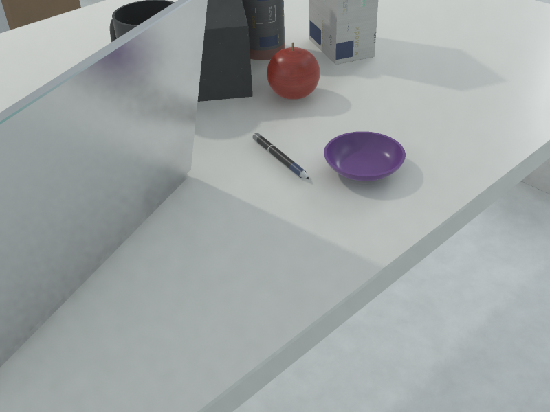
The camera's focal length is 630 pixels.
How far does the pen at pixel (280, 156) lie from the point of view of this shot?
69.4 cm

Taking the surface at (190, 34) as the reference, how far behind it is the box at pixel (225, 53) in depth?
23.4 cm

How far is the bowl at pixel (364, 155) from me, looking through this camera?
69.7 cm

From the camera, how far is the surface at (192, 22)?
53.8 cm

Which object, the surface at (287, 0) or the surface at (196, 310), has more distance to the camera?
the surface at (287, 0)

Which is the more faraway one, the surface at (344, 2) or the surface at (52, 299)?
the surface at (344, 2)

